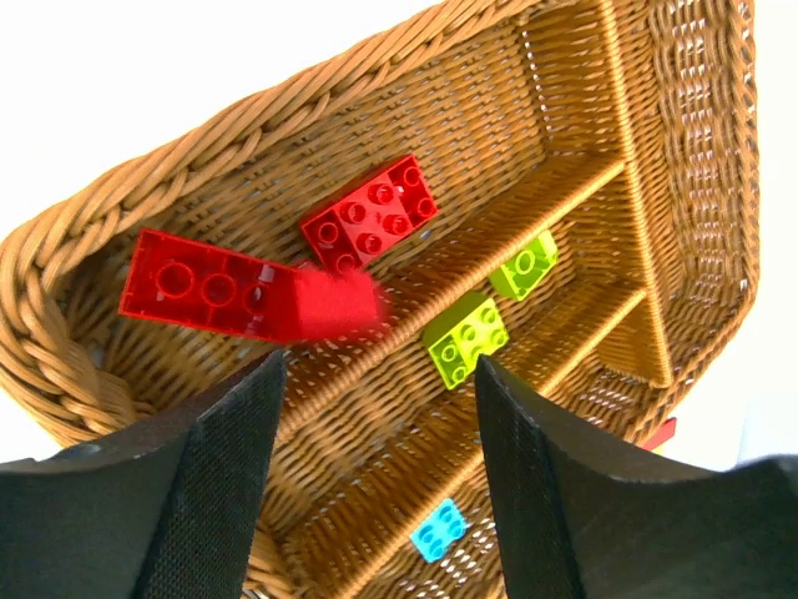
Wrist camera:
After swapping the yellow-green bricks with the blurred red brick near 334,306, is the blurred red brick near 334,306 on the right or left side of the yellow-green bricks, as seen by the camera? right
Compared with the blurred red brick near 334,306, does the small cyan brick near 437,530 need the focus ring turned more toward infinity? yes
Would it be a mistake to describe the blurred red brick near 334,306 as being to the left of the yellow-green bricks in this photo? no
